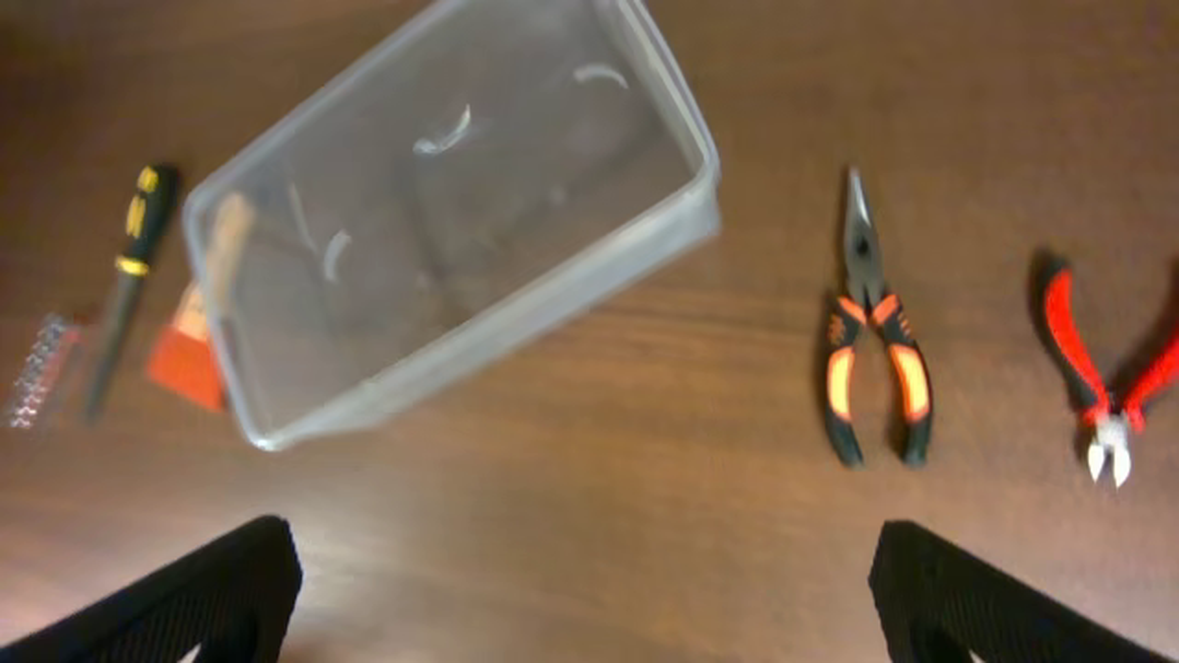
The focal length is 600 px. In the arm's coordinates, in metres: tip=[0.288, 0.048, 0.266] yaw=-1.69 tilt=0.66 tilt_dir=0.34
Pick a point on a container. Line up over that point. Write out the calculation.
Container: pixel (485, 181)
Spot straight below the gripper: (739, 457)
Gap right in the image: about -0.175 m
Gap up in the image: about 0.195 m
Image right, in the arm's axes = (cos(yaw), sin(yaw)) = (cos(-1.69), sin(-1.69)) = (-0.119, -0.993)
Image up, in the arm's axes = (-sin(yaw), cos(yaw)) = (0.993, -0.119)
Move = gap right * image right + gap up * image up = -0.175 * (-0.119, -0.993) + 0.195 * (0.993, -0.119) = (0.214, 0.151) m
New position = tip + move = (0.288, 0.048) + (0.214, 0.151) = (0.502, 0.199) m
Distance to move = sqrt(0.214^2 + 0.151^2) = 0.262 m
Lined up before the move (within 0.02 m)? 0.262 >= 0.02, so no
